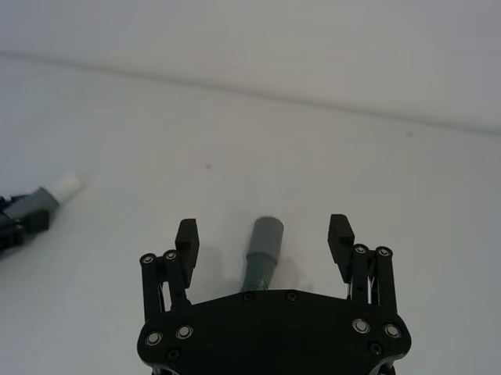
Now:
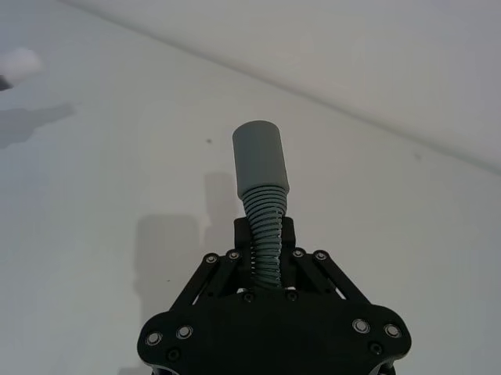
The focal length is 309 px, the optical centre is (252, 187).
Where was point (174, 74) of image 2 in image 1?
[182, 146]
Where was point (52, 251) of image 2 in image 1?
[93, 309]
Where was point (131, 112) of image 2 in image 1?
[149, 182]
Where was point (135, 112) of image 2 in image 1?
[152, 182]
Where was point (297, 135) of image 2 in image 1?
[294, 183]
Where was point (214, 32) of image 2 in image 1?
[212, 108]
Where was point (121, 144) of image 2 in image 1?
[144, 210]
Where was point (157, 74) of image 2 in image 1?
[168, 148]
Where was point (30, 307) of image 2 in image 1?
[78, 362]
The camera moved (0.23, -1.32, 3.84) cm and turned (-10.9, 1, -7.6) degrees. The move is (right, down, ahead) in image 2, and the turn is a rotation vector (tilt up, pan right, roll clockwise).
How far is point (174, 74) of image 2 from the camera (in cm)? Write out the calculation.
Match in image 1: (182, 146)
Lens distortion: small
Corrected for the turn = (182, 146) rotated by (10.9, -1, 7.6) degrees = (183, 74)
Parallax in x = 183 - 174 = 9 px, too small to triangulate
Depth by eye ~ 34.0 cm
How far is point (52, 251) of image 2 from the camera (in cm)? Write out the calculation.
Match in image 1: (93, 309)
Lens distortion: small
Corrected for the turn = (93, 309) rotated by (10.9, -1, 7.6) degrees = (84, 225)
Parallax in x = 84 - 52 = 32 px
Pixels from centre = 84 - 252 = -168 px
Depth = (focal length * move right - pixels from centre * move ahead) / parallax = (309 * 0.23 - (-168) * 3.84) / 32 = (71.07 - (-645.12)) / 32 = 716.19 / 32 = 22.4 cm
